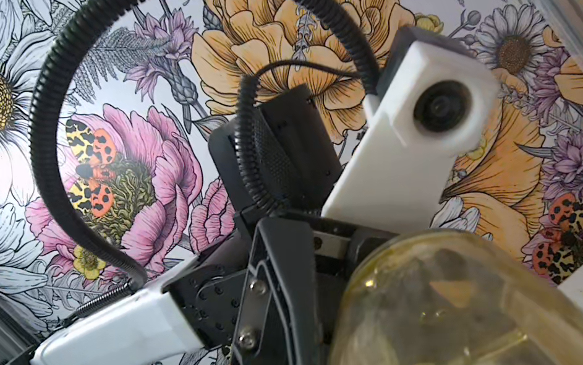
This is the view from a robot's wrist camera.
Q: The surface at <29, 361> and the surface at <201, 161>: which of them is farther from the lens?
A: The surface at <201, 161> is the more distant one.
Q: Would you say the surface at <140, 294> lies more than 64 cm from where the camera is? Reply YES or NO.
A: NO
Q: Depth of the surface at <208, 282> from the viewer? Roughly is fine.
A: Roughly 27 cm.
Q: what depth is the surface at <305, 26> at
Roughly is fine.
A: Roughly 69 cm from the viewpoint.
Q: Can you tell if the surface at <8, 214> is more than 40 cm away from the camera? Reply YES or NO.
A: YES
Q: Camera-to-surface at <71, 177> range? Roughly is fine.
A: It's roughly 73 cm from the lens.
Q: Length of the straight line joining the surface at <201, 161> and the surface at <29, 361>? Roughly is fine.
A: Straight line: 39 cm.
